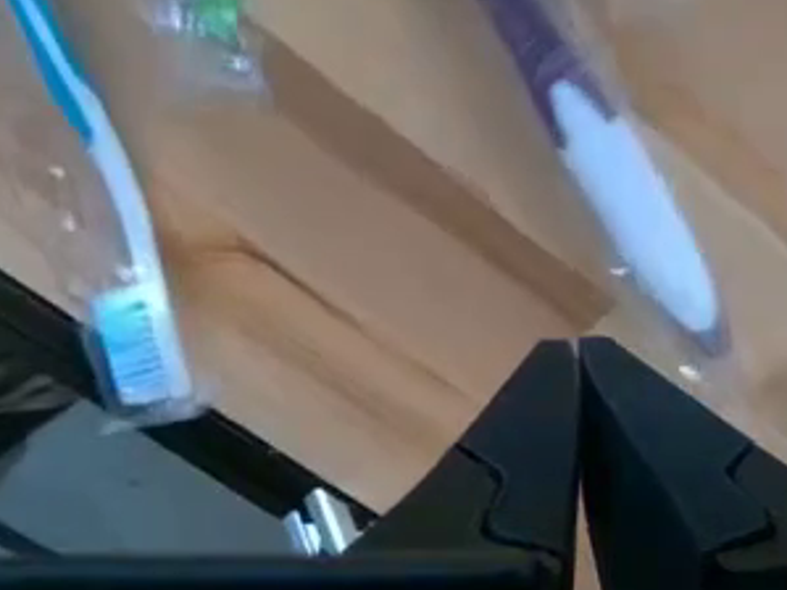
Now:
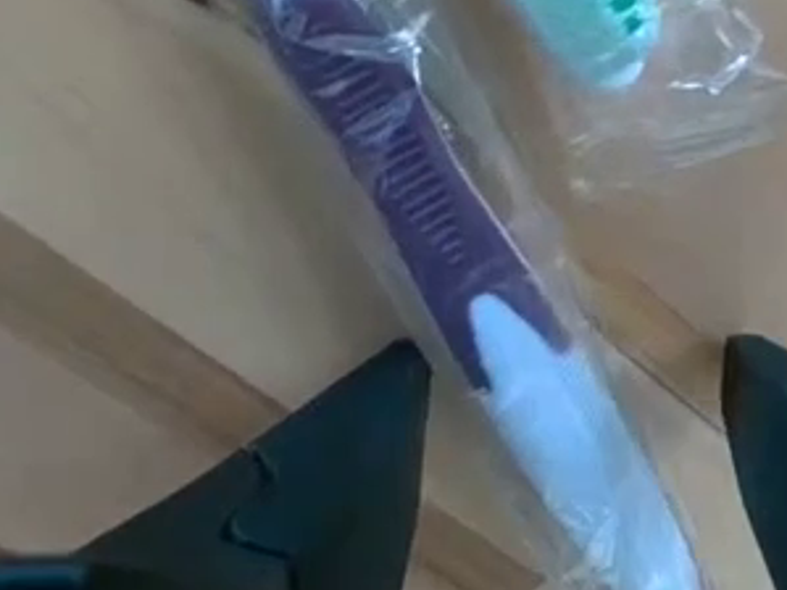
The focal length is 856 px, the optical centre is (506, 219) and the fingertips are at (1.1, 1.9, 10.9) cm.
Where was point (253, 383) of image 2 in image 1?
[424, 153]
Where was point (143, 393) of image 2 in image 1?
[360, 157]
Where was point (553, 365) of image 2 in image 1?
[606, 129]
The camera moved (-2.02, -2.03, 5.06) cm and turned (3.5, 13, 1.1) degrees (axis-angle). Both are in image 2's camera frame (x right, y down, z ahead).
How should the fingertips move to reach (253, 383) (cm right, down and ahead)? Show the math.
In image 1: (424, 153)
Lens distortion: small
With the camera's turn undone = (424, 153) rotated by (-3.5, -13, -1.1) degrees = (220, 207)
Parallax in y = 207 − 383 = -176 px
Pixels from centre = 207 − 219 = -12 px
Depth = (focal length × move down − pixels from centre × move ahead) / parallax = (856 × (-2.03) − (-12) × 5.06) / (-176) = (-1737.68 − (-60.72)) / (-176) = -1676.96 / (-176) = 9.5 cm
Right of the camera = (x − centre x) × depth / focal length = (253 − 506) × 9.5 / 856 = -2.8 cm
Down from the camera = (y − centre y) × depth / focal length = (383 − 219) × 9.5 / 856 = 1.8 cm
From the fingertips = (right, down, depth) − fingertips = (-2.8, 1.8, 9.5) − (1.1, 1.9, 10.9) = (-3.9, -0.1, -1.4) cm
Between the fingers? maybe
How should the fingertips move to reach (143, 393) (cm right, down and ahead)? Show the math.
In image 1: (360, 157)
Lens distortion: small
With the camera's turn undone = (360, 157) rotated by (-3.5, -13, -1.1) degrees = (148, 212)
Parallax in y = 212 − 393 = -181 px
Pixels from centre = 212 − 219 = -7 px
Depth = (focal length × move down − pixels from centre × move ahead) / parallax = (856 × (-2.03) − (-7) × 5.06) / (-181) = (-1737.68 − (-35.42)) / (-181) = -1702.26 / (-181) = 9.4 cm
Right of the camera = (x − centre x) × depth / focal length = (143 − 506) × 9.4 / 856 = -4.0 cm
Down from the camera = (y − centre y) × depth / focal length = (393 − 219) × 9.4 / 856 = 1.9 cm
From the fingertips = (right, down, depth) − fingertips = (-4.0, 1.9, 9.4) − (1.1, 1.9, 10.9) = (-5.1, 0.0, -1.5) cm
Between the fingers? no
